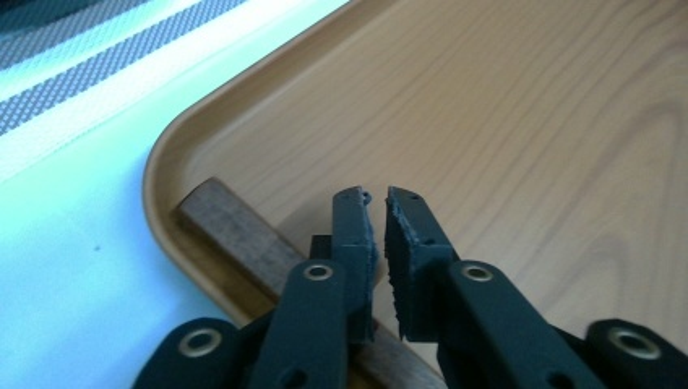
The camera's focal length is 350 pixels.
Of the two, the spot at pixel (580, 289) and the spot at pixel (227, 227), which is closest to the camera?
The spot at pixel (227, 227).
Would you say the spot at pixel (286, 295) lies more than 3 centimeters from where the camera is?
Yes.
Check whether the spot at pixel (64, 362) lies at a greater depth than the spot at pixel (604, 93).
No.
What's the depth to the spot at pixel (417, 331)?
~7.7 centimeters.
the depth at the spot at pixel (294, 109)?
~13.0 centimeters.
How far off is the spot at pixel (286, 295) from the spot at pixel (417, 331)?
~3.3 centimeters.
